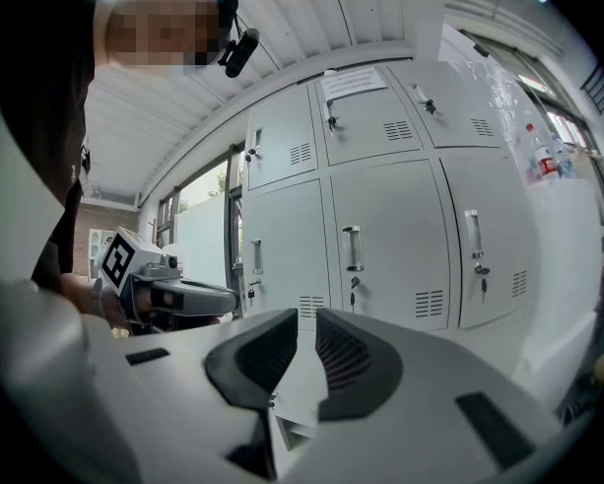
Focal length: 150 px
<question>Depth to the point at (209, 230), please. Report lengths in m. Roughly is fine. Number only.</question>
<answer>1.9</answer>
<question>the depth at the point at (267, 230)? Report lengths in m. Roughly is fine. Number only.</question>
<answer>0.5</answer>
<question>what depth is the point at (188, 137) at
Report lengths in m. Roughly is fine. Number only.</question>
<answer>1.6</answer>
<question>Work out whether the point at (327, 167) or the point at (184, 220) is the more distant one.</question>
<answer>point at (184, 220)</answer>
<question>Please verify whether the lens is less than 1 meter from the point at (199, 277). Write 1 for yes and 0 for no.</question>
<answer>0</answer>
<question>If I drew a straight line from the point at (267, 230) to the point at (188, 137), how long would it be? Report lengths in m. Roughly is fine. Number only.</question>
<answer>2.5</answer>
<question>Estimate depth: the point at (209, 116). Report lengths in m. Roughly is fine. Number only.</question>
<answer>1.4</answer>
